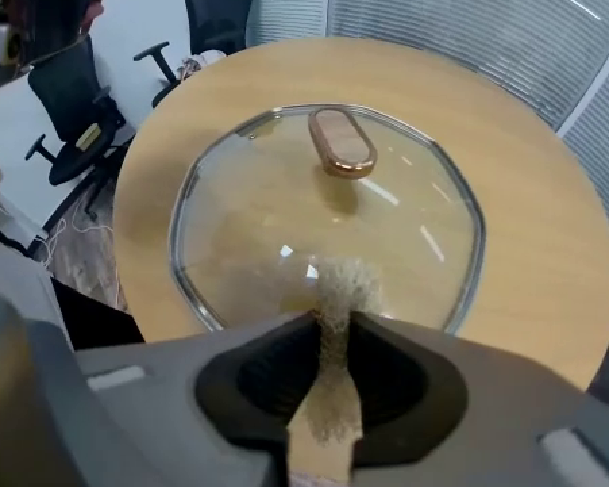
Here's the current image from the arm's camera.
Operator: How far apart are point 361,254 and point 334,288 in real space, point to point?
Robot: 0.062 meters
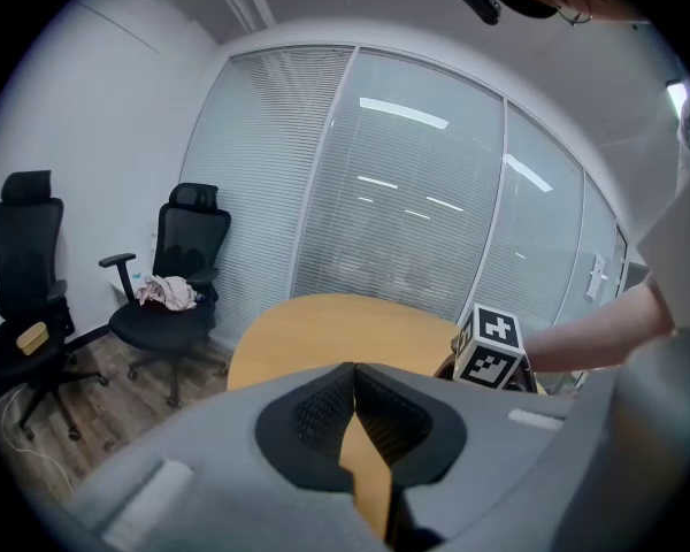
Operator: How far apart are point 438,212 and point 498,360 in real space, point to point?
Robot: 0.925 meters
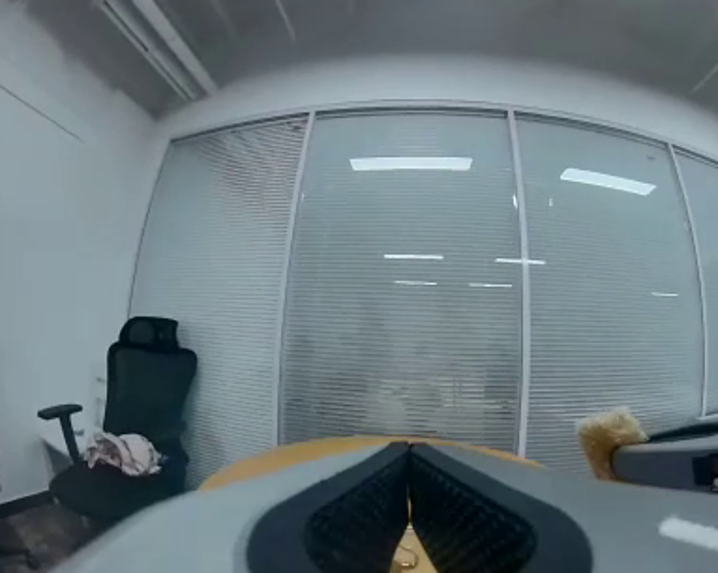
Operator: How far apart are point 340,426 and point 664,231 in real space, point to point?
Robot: 1.933 meters
